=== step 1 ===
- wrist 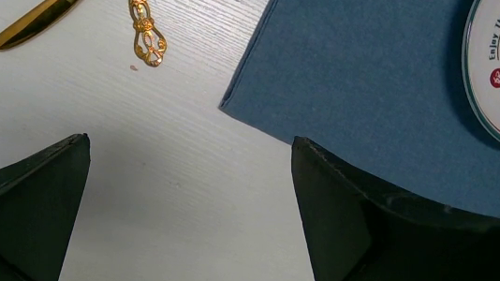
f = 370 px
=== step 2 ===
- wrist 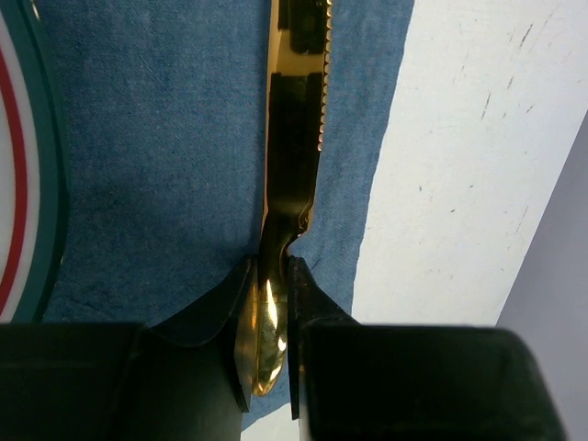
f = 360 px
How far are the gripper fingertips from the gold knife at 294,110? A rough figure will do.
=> 63 millimeters
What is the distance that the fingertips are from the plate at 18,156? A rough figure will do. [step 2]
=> 94 millimeters
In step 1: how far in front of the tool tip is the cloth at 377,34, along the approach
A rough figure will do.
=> 172 millimeters
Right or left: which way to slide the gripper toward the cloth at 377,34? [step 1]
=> Right
